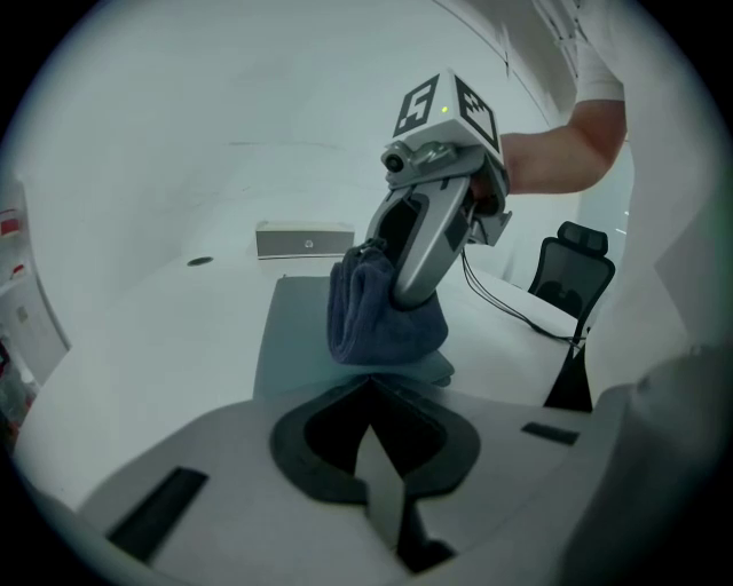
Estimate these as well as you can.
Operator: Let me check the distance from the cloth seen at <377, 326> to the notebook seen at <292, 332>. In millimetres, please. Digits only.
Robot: 92
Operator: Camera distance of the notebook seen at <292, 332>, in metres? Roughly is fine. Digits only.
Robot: 0.15
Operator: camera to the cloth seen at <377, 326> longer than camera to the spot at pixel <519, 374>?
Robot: No.
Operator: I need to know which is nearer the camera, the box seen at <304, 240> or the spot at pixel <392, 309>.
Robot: spot at pixel <392, 309>
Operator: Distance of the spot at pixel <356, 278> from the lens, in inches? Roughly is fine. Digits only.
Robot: 4
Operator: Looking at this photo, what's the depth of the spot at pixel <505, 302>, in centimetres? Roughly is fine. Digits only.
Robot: 29
